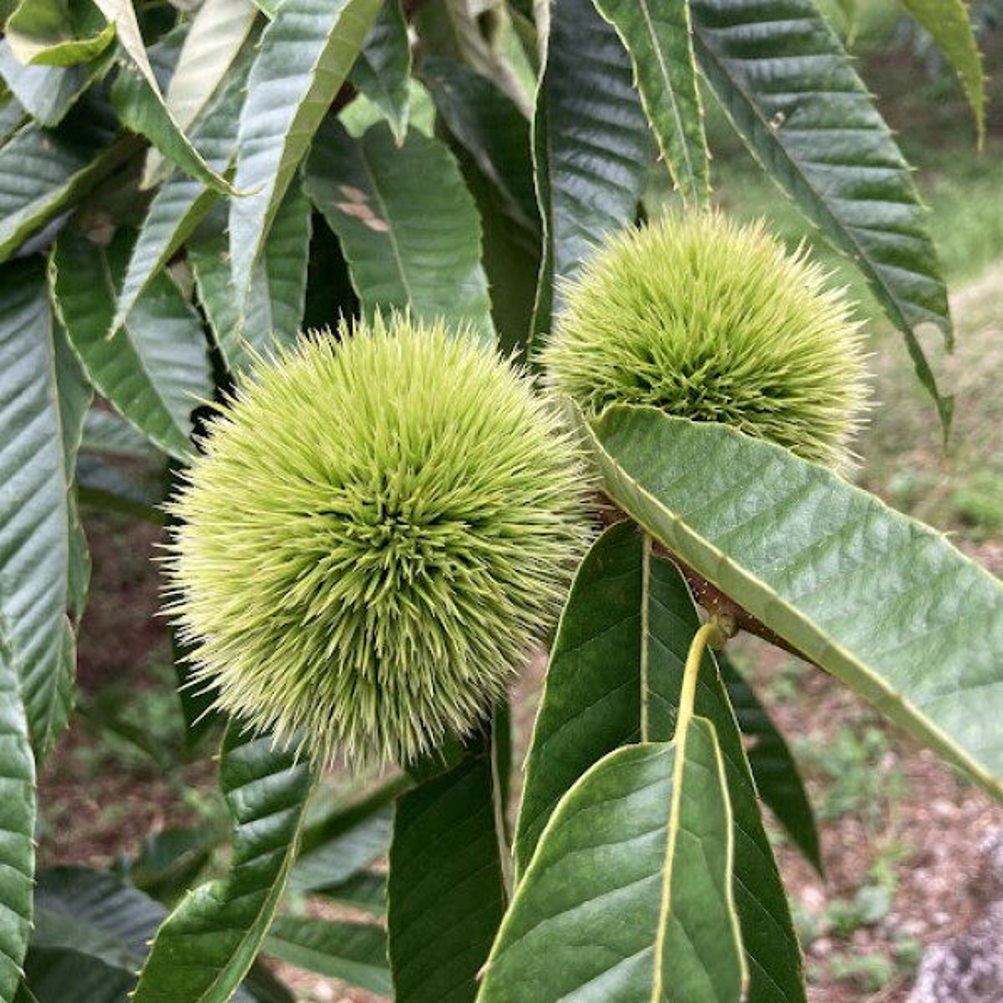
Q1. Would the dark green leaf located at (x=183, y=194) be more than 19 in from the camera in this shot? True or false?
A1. False

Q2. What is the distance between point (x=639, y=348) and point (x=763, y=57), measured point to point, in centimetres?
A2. Approximately 8.7 cm

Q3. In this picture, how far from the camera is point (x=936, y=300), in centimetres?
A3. Approximately 34.4 cm

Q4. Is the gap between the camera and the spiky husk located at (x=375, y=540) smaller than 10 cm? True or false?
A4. False

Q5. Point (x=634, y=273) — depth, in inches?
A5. Approximately 12.1 in

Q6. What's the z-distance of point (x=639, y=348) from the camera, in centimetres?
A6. Approximately 30.2 cm

